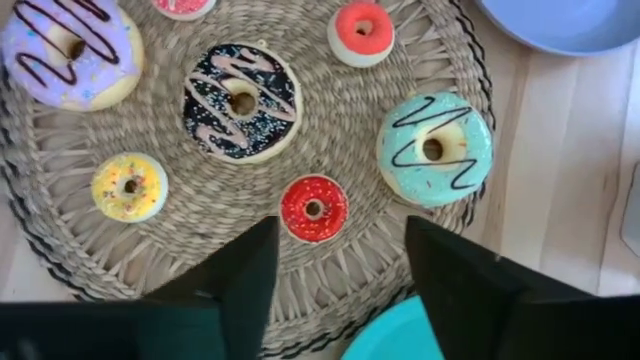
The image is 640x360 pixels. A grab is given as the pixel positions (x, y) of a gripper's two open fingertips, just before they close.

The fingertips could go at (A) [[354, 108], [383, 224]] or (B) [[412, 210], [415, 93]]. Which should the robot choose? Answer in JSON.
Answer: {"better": "B", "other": "slips"}

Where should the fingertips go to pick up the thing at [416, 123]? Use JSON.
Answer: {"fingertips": [[408, 95], [438, 208]]}

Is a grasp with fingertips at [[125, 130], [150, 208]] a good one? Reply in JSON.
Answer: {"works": false, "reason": "finger_hits_object"}

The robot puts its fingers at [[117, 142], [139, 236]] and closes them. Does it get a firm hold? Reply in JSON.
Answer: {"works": true}

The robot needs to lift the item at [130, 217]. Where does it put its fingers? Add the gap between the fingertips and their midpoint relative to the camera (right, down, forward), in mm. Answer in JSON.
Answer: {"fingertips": [[136, 235], [138, 138]], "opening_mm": 70, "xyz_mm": [-130, 6, 233]}

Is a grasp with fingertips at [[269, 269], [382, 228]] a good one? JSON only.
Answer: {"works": false, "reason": "slips"}

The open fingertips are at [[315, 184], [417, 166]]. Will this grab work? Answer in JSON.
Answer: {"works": false, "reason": "finger_hits_object"}

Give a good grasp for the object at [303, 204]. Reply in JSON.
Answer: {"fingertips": [[285, 246], [338, 168]]}

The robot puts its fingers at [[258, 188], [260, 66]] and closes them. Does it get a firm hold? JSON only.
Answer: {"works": false, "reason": "finger_hits_object"}

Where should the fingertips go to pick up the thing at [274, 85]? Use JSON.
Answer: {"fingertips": [[197, 150], [303, 88]]}

